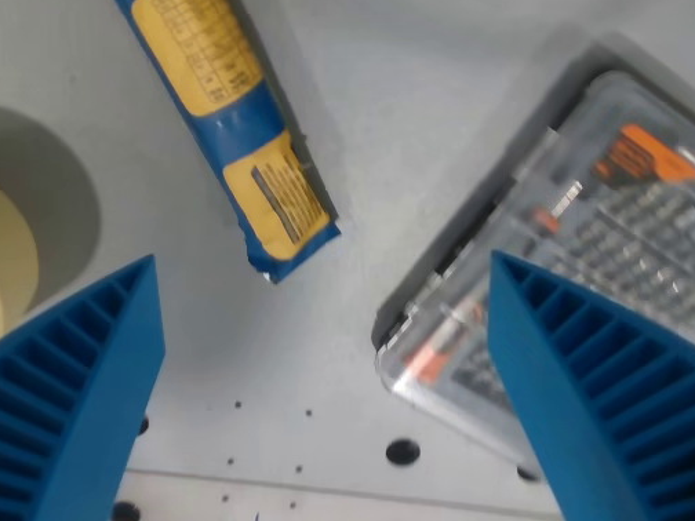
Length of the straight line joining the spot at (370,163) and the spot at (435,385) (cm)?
Roughly 11.0 cm.
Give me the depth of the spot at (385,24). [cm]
Roughly 34.2 cm.
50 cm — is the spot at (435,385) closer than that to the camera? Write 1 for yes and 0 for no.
1
